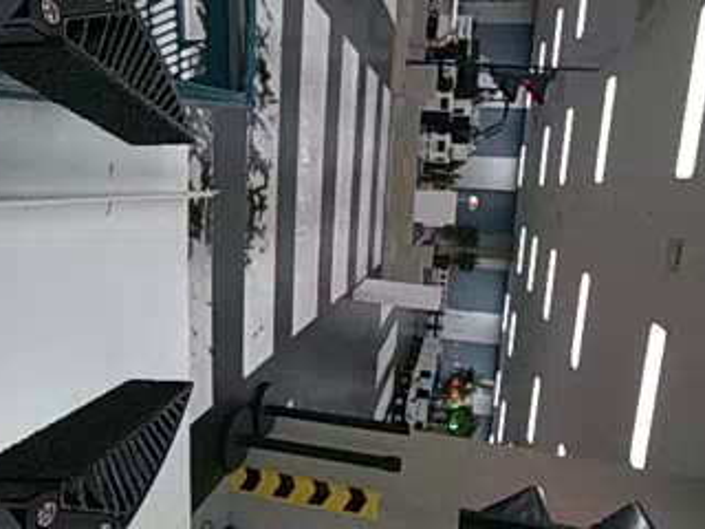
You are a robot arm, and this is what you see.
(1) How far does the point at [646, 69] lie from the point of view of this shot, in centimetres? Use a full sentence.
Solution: The point at [646, 69] has a depth from the camera of 457.4 centimetres.
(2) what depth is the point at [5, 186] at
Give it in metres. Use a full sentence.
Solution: Looking through the camera, the point at [5, 186] is about 0.381 metres away.
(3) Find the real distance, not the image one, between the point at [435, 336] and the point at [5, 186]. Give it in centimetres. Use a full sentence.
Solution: The real-world distance between the point at [435, 336] and the point at [5, 186] is approximately 1383.9 centimetres.
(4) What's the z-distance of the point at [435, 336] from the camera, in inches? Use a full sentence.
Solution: The camera sees the point at [435, 336] at a depth of 543.0 inches.
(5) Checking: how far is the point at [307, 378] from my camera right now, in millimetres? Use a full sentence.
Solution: The point at [307, 378] lies at roughly 3724 millimetres from the camera.
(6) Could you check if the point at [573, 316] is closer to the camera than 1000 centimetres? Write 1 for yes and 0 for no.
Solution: 1
